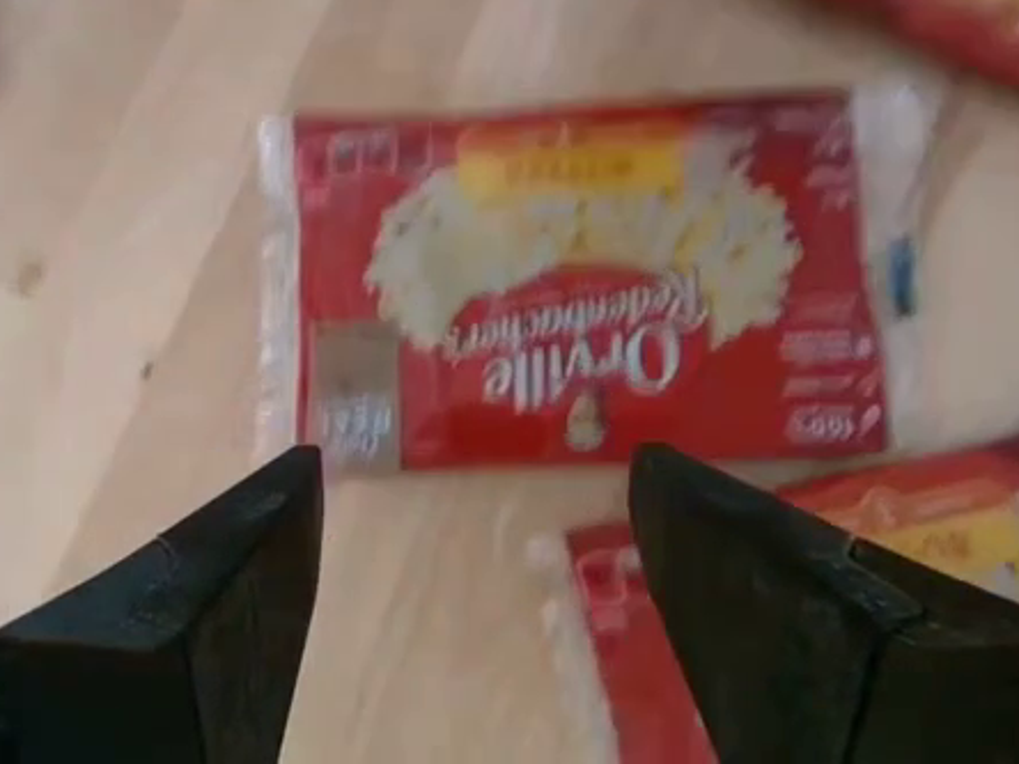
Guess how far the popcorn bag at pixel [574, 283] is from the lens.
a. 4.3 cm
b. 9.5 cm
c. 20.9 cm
c

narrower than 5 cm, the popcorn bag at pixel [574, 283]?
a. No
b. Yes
a

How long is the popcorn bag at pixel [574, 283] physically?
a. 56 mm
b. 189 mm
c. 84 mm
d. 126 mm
b

